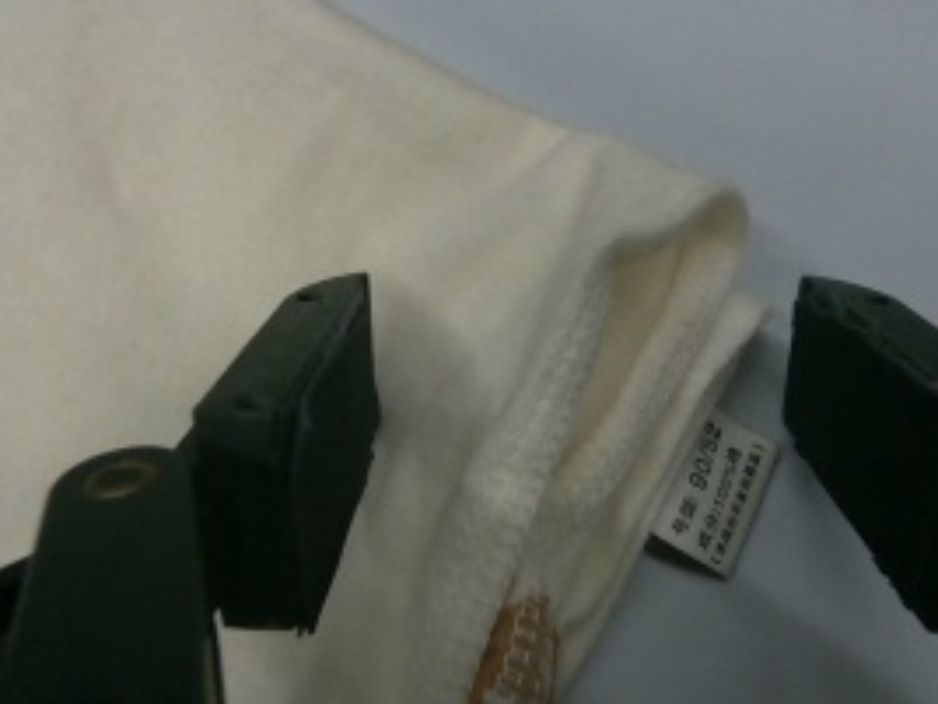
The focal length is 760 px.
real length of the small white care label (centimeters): 2.0
